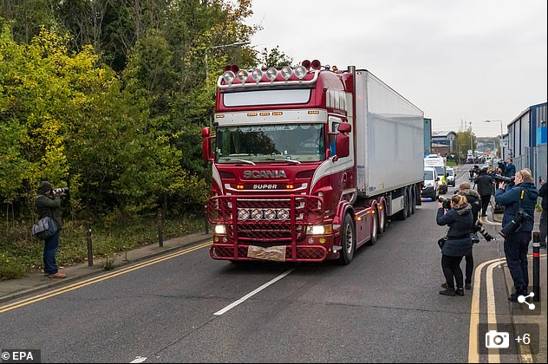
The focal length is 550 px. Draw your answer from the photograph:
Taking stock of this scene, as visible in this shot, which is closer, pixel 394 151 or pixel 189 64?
pixel 394 151

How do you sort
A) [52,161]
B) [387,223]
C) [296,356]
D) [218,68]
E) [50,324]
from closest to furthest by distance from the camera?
[296,356] → [50,324] → [52,161] → [387,223] → [218,68]

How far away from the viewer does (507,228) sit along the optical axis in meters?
8.12

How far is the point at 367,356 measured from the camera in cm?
599

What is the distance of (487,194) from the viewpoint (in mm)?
19109

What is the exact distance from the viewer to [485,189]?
18891mm

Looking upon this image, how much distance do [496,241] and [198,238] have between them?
837 centimetres

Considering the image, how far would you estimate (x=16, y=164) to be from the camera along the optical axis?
42.2 feet

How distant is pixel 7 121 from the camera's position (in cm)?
1330

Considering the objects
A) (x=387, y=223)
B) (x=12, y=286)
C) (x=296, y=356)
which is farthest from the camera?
(x=387, y=223)

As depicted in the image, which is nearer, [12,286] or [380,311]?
[380,311]

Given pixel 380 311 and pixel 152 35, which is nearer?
pixel 380 311

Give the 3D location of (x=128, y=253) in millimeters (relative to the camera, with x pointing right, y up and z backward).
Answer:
(-3677, -1811, -14000)

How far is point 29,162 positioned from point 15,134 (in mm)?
1883

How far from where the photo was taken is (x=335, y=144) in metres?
10.8

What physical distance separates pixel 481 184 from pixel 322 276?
10.4 metres

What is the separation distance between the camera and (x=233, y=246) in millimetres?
10750

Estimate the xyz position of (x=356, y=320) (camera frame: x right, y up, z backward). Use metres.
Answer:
(1.11, -1.86, -7.43)

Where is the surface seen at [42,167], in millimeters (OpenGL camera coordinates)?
(-6102, 376, -14547)

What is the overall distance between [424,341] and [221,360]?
239cm

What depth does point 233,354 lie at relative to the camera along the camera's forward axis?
611cm

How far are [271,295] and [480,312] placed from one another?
124 inches

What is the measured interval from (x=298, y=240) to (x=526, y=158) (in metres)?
22.2
